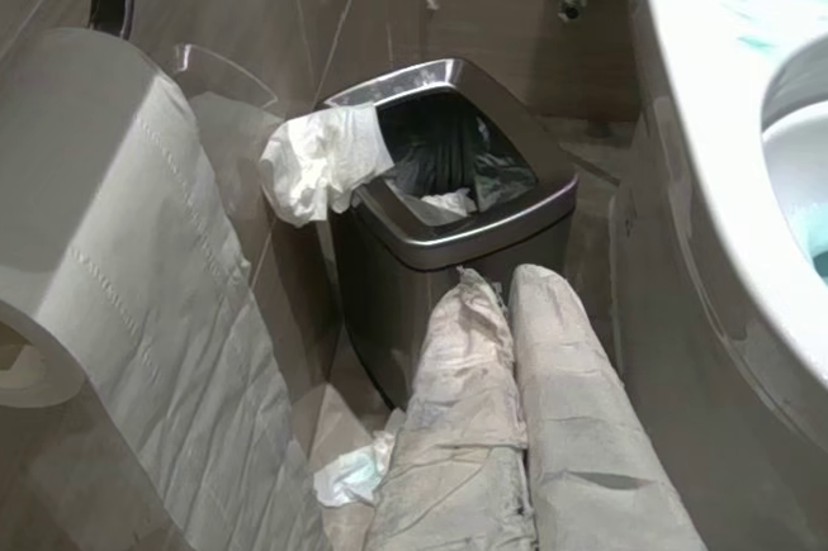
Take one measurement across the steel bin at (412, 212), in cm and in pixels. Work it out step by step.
Physical span ≈ 22.8 cm
Endpoints: (335, 277), (528, 115)
Span in pixels = sqrt((528 - 335)^2 + (277 - 115)^2) = 252 px
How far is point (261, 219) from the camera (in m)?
0.665
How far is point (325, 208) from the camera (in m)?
0.678
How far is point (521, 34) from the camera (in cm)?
110.8
